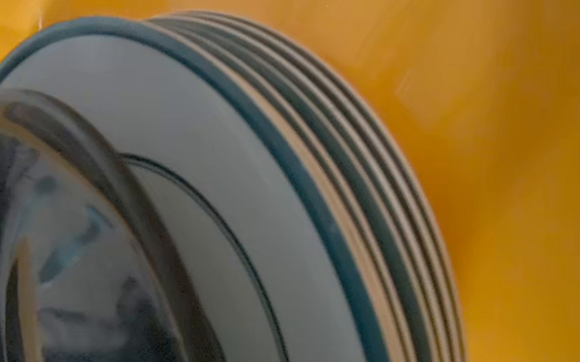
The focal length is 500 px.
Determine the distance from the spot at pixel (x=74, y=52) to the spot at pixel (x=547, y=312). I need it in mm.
Roughly 120 millimetres in a straight line.
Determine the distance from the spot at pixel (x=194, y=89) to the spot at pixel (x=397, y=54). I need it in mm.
Roughly 64 millimetres in a straight line.
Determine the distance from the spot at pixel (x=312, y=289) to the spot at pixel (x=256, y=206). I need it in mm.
Roughly 16 millimetres in a straight line.
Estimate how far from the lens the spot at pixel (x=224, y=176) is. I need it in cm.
Estimated at 8.7 centimetres.
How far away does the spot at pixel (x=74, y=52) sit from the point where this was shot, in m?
It's 0.111 metres away.
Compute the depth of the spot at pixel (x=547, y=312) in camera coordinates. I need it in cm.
It's roughly 11.7 centimetres from the lens.
